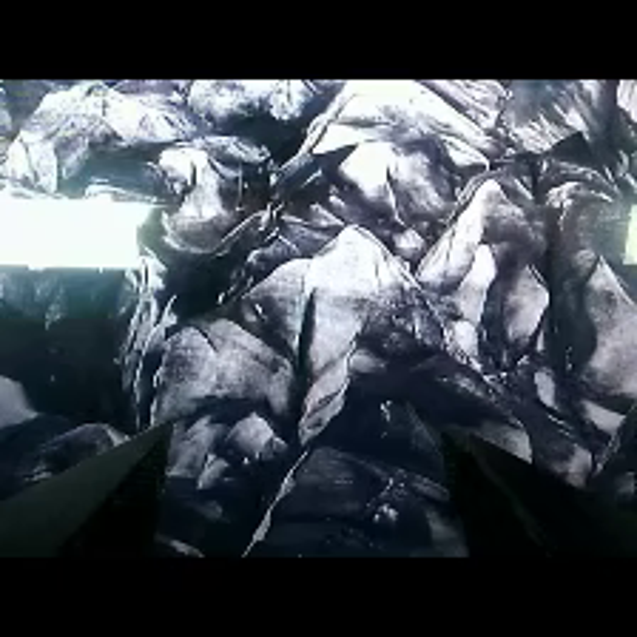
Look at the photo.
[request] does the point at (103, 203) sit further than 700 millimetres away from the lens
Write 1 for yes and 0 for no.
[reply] 0
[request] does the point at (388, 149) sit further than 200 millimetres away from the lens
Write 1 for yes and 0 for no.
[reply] 1
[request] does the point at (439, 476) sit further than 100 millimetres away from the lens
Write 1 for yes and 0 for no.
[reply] 1
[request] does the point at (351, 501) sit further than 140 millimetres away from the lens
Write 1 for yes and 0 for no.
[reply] 1
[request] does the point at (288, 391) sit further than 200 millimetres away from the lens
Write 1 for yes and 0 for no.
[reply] 1
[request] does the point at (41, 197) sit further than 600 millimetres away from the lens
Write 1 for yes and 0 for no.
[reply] 0
